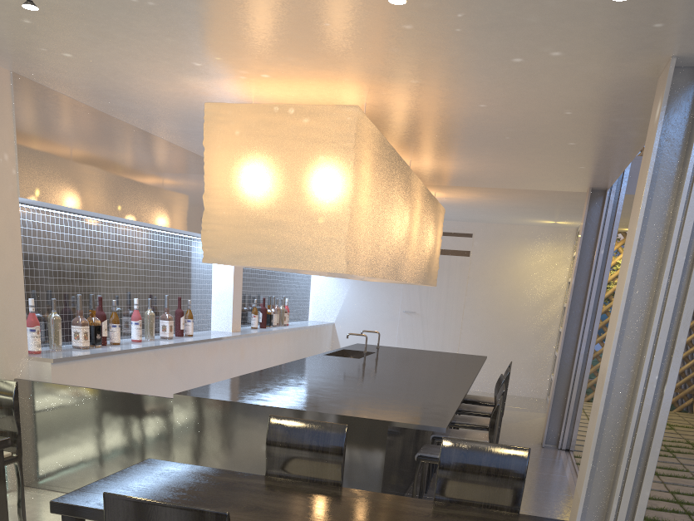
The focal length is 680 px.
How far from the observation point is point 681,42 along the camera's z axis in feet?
5.37

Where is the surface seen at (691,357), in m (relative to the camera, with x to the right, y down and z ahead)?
(2.70, 0.74, 5.54)

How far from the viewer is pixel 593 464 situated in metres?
1.75

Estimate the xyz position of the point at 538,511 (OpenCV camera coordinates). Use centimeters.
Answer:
(69, 86, 233)

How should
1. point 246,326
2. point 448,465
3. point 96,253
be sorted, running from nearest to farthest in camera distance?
point 448,465
point 96,253
point 246,326

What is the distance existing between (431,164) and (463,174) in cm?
25

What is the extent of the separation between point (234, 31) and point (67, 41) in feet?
1.53

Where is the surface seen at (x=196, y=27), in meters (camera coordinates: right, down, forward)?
(-0.33, -0.48, 1.77)

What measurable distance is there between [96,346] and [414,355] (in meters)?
1.90

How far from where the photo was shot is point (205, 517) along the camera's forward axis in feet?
2.87

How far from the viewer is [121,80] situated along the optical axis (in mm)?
2265

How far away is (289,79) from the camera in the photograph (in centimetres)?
212

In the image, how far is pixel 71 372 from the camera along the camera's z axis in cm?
231

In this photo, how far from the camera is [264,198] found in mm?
2104

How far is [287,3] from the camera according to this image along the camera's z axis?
1593 millimetres

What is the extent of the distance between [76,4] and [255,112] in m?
0.55

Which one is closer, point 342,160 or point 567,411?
point 342,160

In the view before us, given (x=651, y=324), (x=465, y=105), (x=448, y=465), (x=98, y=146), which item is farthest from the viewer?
(x=98, y=146)

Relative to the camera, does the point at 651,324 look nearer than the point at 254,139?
Yes

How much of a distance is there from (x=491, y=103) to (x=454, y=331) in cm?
347

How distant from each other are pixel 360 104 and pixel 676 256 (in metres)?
1.05

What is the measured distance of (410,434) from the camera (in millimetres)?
2383

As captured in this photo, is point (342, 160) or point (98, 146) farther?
point (98, 146)
